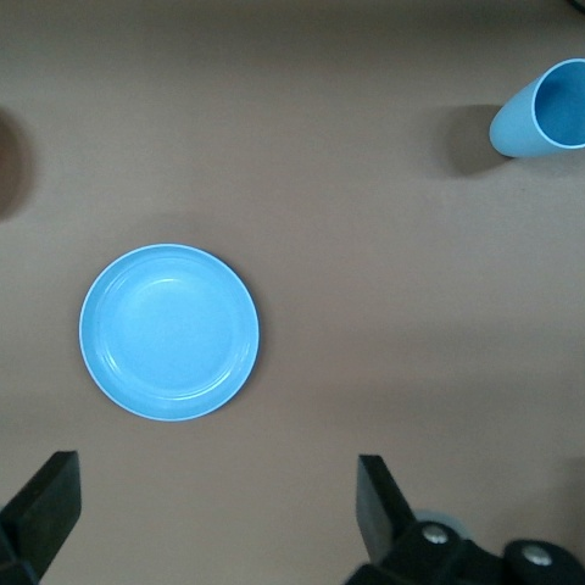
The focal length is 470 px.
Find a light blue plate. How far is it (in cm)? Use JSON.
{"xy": [170, 332], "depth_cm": 54.4}
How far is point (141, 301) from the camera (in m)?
0.54
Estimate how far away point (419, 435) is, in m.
0.56
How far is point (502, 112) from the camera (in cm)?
48.7
